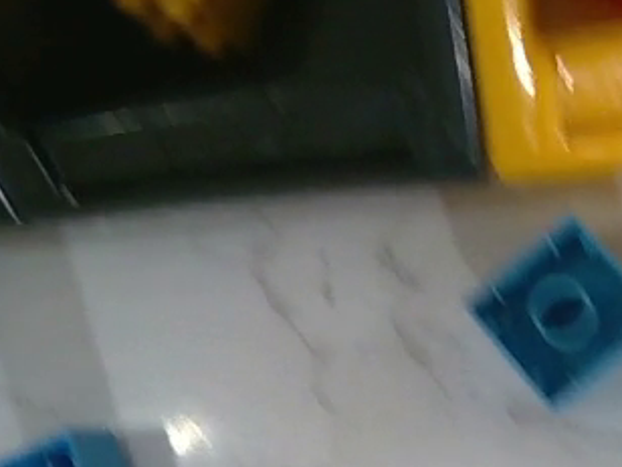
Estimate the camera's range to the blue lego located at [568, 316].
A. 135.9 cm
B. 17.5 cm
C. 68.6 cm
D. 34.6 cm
B.

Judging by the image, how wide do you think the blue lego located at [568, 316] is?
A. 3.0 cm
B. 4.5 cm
A.

